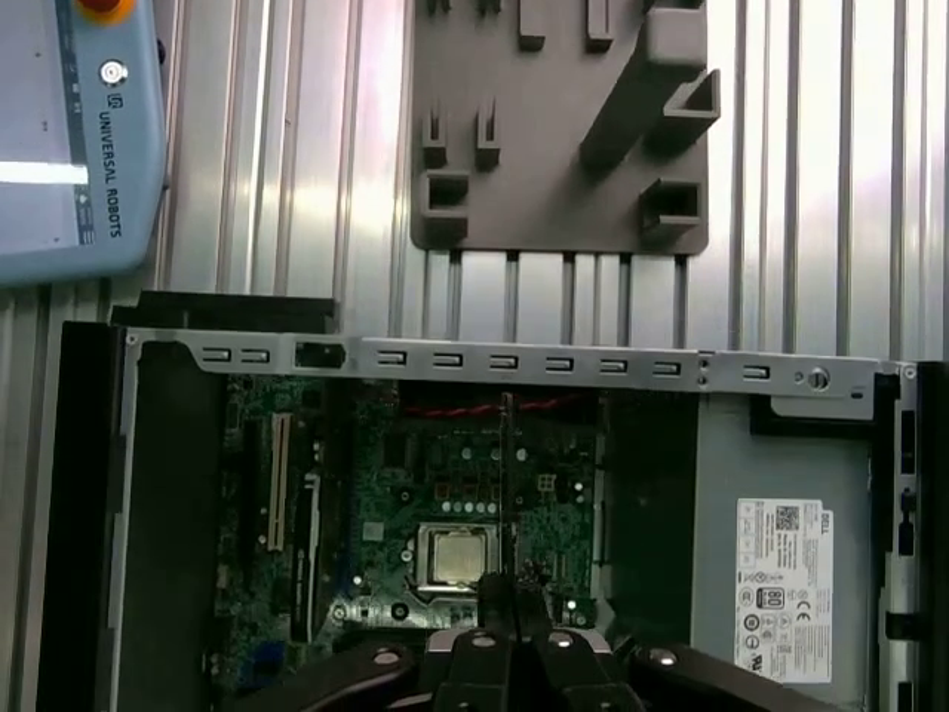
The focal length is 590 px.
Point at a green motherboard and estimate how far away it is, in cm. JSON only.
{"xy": [371, 508], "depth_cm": 38.4}
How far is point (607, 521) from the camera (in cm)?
38.9
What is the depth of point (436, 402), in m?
0.386
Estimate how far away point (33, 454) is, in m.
0.386
